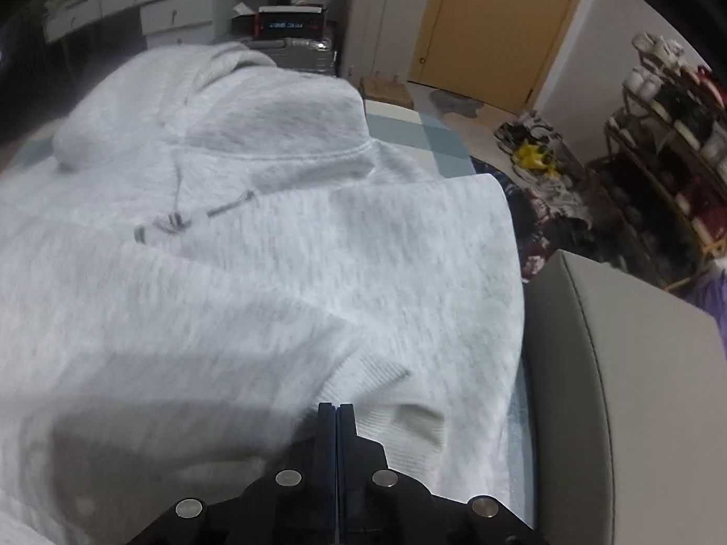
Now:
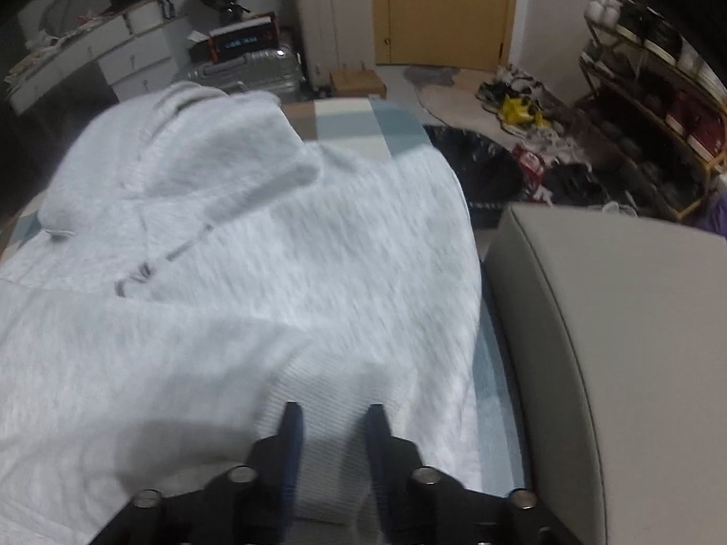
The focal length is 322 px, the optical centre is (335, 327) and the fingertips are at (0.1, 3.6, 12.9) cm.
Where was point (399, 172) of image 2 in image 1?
[465, 191]
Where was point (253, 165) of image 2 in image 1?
[315, 143]
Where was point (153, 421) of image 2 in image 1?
[160, 395]
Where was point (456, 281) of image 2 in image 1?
[503, 308]
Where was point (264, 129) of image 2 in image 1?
[338, 109]
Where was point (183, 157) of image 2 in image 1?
[242, 113]
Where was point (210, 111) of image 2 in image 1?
[274, 76]
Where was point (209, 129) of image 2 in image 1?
[279, 92]
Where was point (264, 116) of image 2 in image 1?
[342, 96]
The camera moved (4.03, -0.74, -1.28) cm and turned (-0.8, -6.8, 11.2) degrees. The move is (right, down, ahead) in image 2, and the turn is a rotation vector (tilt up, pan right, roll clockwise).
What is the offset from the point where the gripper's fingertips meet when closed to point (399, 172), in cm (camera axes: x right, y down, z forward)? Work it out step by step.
Match in image 1: (465, 191)
Lens distortion: too large to triangulate
Depth by eye ≈ 17.1 cm
Right of the camera ≈ 3.8 cm
Down from the camera ≈ -9.2 cm
Offset = (right, down, depth) − fingertips = (3.8, -9.2, 17.1) − (0.1, 3.6, 12.9) = (3.7, -12.8, 4.2) cm
Would the fingertips close on that exact spot? no
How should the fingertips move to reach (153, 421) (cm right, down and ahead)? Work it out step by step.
Match in image 1: (160, 395)
Lens distortion: too large to triangulate
Depth by eye ≈ 13.5 cm
Right of the camera ≈ -9.0 cm
Down from the camera ≈ 4.6 cm
Offset = (right, down, depth) − fingertips = (-9.0, 4.6, 13.5) − (0.1, 3.6, 12.9) = (-9.1, 1.0, 0.6) cm
Would the fingertips close on that exact spot? no
